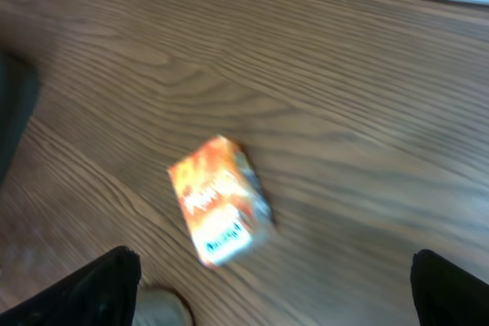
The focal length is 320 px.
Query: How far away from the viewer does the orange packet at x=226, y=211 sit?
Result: about 20.3 centimeters
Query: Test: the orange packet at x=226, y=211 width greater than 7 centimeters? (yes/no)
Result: no
